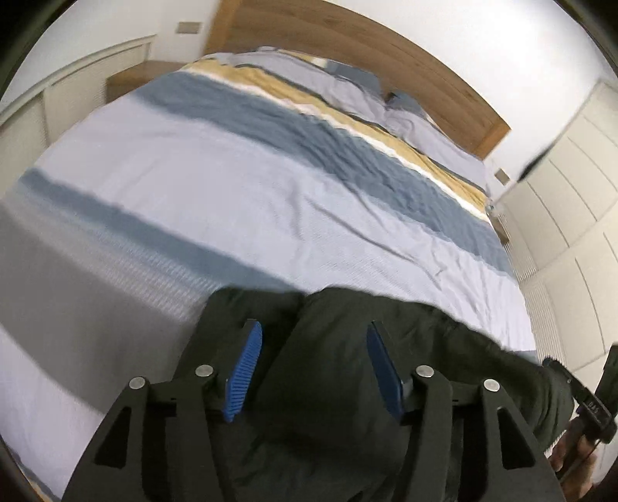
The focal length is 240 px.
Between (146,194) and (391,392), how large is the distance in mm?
396

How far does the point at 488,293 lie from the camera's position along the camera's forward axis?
0.57m

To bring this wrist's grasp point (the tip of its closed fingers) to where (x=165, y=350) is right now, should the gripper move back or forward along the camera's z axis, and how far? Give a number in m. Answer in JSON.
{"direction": "forward", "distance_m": 0.085}

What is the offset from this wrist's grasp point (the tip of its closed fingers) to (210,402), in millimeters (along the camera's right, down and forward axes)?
(-33, 11, -68)

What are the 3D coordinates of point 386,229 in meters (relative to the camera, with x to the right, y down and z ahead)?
(0.158, -0.072, 0.500)

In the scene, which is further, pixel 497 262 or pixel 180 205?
pixel 497 262

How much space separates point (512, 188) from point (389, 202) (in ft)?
5.46

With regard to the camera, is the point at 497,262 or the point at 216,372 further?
the point at 497,262

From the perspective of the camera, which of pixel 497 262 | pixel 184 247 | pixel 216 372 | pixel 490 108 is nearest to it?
pixel 216 372

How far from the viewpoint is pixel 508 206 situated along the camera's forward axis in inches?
53.98

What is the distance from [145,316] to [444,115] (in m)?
1.55

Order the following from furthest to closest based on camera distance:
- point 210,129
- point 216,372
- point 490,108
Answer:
point 490,108 → point 210,129 → point 216,372

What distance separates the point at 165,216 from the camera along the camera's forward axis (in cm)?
29.7

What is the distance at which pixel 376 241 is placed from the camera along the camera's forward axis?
46.2 cm

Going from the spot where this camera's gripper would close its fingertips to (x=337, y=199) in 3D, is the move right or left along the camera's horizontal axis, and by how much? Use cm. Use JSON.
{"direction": "right", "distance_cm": 5.0}

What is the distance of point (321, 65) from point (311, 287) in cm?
110.7

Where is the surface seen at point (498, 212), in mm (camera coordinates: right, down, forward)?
(1479, -401, 1455)

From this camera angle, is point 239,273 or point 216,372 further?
point 239,273

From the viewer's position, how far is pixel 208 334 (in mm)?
194

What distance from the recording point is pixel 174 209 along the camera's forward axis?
30.9 centimetres

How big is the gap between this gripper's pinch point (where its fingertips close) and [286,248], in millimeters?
244

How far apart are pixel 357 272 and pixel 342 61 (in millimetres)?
1157

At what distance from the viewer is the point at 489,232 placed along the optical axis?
873 millimetres

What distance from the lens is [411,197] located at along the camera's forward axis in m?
0.64

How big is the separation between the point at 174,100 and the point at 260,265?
53.7 cm

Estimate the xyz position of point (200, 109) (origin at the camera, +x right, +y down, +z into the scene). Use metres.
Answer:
(-0.292, -0.396, 0.469)

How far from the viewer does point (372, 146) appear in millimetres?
728
